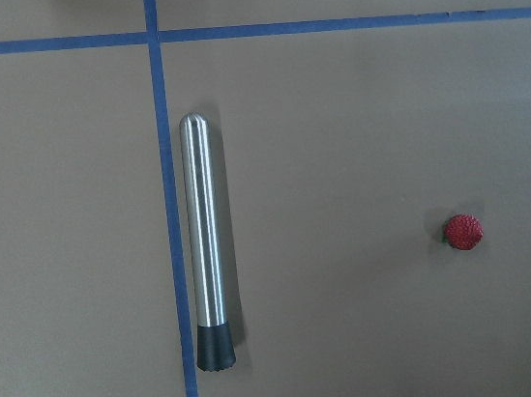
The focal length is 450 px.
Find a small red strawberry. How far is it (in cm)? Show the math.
Pixel: (462, 232)
Opposite edges: (452, 246), (473, 217)
Size in the image = √((473 - 452)² + (246 - 217)²) = 36 px
Physical size ≈ 3.1 cm
Distance = focal length × physical size / size in the image = 450 × 3.1 / 36 = 38.8 cm
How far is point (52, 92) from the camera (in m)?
0.369
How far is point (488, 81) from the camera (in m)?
0.417
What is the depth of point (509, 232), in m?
0.421
